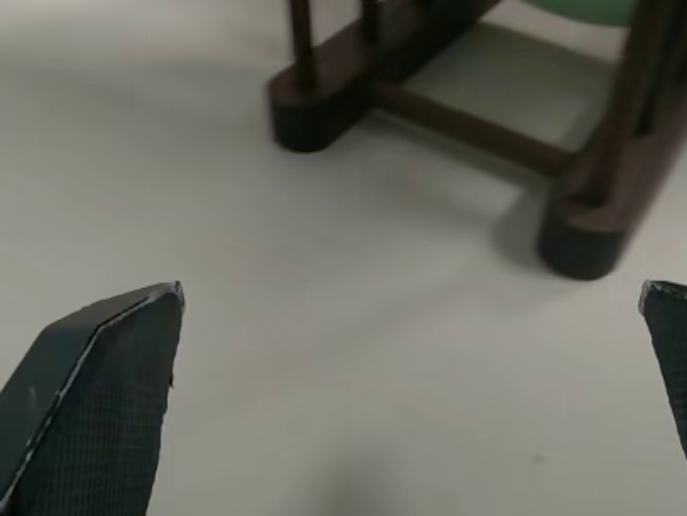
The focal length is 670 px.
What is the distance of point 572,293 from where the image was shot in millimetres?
184

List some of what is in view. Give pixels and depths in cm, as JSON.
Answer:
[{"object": "rack", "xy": [486, 127], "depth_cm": 21.3}]

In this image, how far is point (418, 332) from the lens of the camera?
175mm

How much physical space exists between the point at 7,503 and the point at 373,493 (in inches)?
3.86

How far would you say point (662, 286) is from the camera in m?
0.099

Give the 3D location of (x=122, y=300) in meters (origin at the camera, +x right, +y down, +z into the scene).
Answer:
(-0.030, 0.006, 0.090)

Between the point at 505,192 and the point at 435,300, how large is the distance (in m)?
0.051

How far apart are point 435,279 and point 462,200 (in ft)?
0.117

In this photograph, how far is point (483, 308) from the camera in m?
0.181

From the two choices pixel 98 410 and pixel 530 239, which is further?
pixel 530 239

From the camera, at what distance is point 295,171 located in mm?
227

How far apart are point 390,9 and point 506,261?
0.408ft

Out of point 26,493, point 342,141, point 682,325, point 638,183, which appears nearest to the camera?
point 26,493

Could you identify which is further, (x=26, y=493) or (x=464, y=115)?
(x=464, y=115)

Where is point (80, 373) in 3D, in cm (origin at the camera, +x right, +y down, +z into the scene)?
(-2.7, 1.2, 6.9)

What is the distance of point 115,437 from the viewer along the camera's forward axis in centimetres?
7.6

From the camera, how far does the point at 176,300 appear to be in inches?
4.01

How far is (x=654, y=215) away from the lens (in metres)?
0.203
